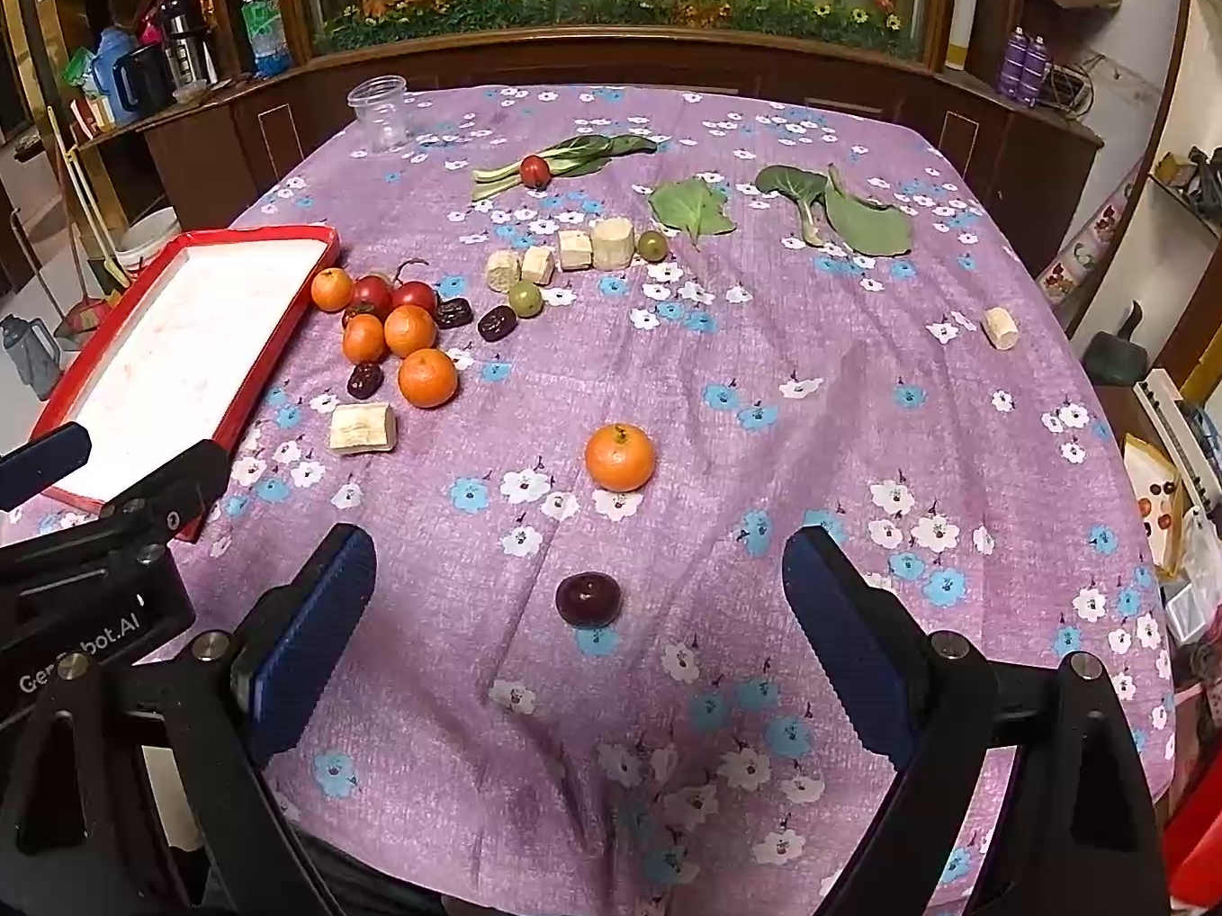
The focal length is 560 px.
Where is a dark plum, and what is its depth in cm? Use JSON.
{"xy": [588, 599], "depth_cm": 22.5}
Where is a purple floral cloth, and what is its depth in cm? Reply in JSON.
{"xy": [741, 407], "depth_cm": 32.5}
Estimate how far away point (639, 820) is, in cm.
16.1
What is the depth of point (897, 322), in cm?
37.2
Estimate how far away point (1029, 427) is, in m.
0.294
